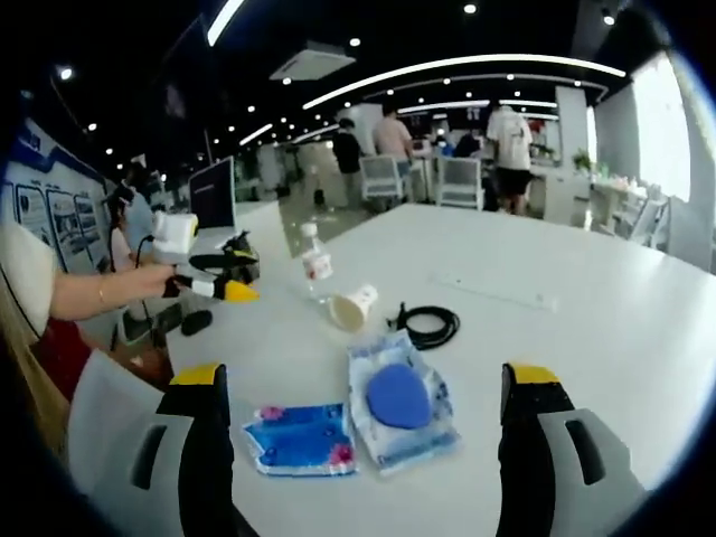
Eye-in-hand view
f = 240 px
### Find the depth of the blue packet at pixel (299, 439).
9.1 inches

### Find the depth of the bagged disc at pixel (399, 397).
10.8 inches

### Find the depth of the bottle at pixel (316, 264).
18.6 inches

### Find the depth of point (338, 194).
181.0 inches

